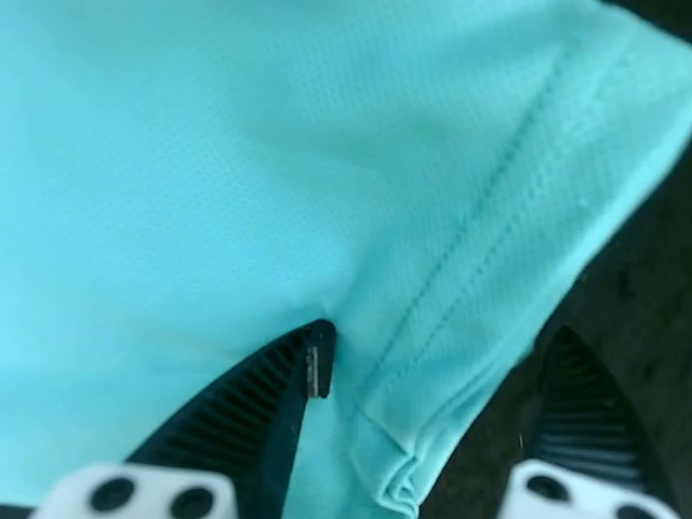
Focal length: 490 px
What's the as-the-crow-flies distance from point (189, 374) to point (107, 136) in cm? Return JSON.

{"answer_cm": 6.5}

For this image, determine the depth of point (107, 136). I need it in cm. Return JSON.

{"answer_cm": 11.0}

Between point (130, 188) and point (181, 307), what's the distance in cm? Return JSON.

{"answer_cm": 3.3}

Need depth of point (181, 307) from the camera. I need it in cm. Return JSON.

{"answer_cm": 12.7}

